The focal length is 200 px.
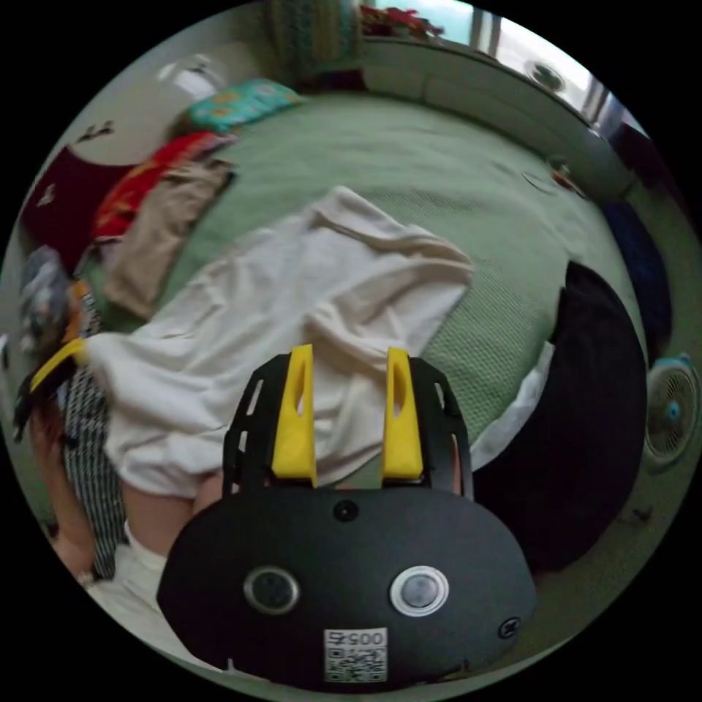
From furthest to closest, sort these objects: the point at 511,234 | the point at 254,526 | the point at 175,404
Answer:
the point at 511,234 > the point at 175,404 > the point at 254,526

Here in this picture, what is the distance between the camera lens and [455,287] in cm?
25.3

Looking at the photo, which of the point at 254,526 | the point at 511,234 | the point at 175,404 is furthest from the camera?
the point at 511,234

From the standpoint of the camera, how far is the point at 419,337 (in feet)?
0.787

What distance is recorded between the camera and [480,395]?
22.0 cm

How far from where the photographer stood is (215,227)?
29.1 cm

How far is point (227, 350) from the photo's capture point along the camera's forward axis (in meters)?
0.241

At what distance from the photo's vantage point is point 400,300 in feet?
0.827

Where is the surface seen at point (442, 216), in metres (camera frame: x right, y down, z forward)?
(0.151, -0.239, 0.284)

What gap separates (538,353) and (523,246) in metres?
0.212

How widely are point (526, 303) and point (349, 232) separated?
0.293m

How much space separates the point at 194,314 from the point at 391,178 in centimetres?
43.1

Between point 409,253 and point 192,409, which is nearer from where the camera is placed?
point 192,409

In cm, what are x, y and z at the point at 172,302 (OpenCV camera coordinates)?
(-31.8, -9.4, 27.0)

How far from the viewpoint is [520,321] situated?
0.770 feet

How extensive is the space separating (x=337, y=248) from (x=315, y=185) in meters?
0.174

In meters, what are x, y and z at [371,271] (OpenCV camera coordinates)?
(0.023, -0.107, 0.248)

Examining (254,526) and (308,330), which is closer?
(254,526)

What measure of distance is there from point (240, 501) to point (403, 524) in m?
0.045

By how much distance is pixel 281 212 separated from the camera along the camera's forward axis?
292mm

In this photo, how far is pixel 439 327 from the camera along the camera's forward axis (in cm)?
24.2

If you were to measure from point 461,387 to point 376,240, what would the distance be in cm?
23.3
